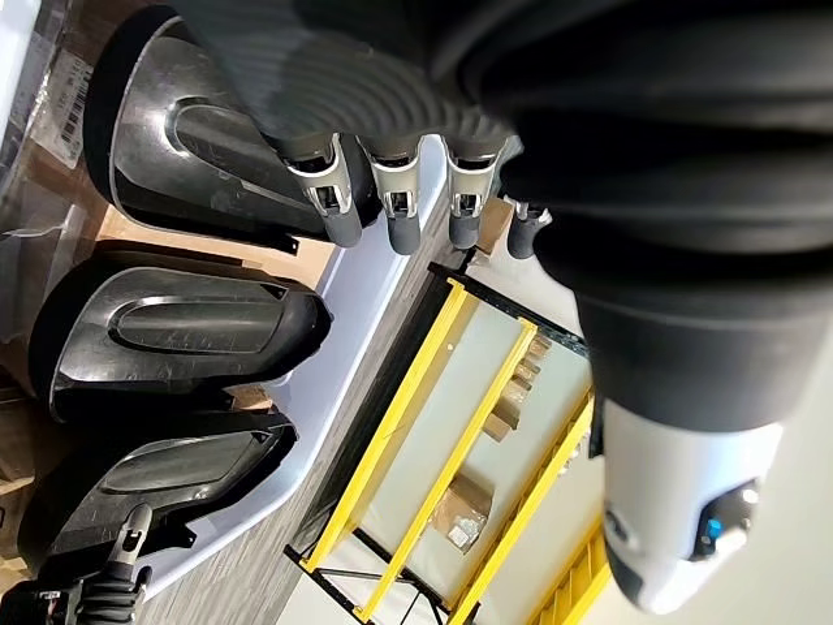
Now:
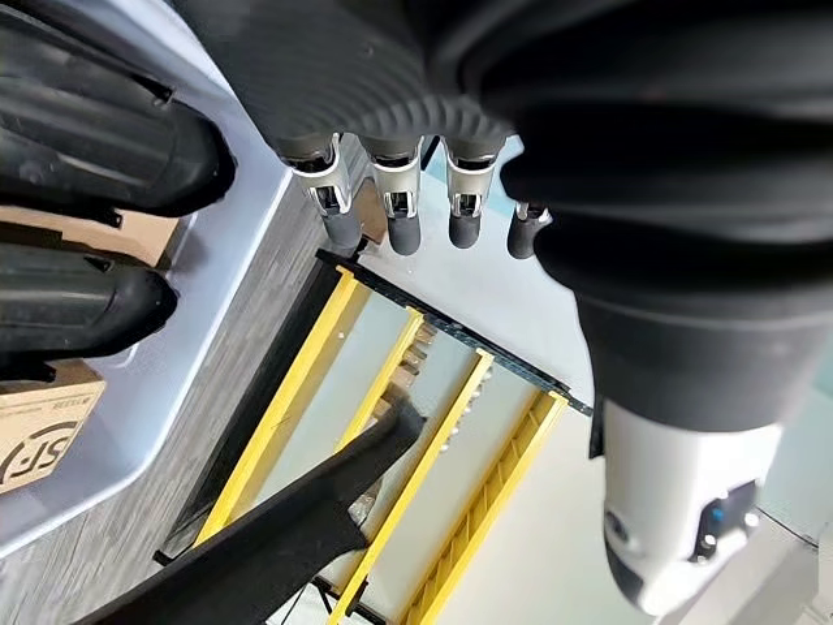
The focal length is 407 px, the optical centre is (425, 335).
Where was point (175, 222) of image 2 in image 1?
[332, 246]
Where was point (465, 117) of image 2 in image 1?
on the gripper
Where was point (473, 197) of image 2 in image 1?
on the gripper
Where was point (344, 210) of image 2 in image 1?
on the gripper
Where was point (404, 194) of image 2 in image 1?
on the gripper
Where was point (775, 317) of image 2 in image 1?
on the gripper
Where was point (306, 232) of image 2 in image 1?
[420, 244]
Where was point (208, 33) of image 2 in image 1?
on the gripper
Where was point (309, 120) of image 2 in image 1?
on the gripper
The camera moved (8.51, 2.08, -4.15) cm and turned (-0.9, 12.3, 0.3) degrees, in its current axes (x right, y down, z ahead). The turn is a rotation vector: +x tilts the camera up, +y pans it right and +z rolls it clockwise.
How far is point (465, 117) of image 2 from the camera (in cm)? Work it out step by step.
Match in image 1: it moves with the camera, so can't triangulate
Depth ≈ 8.3 cm
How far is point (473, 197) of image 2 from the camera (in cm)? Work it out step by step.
Match in image 1: it moves with the camera, so can't triangulate
Depth ≈ 16.6 cm
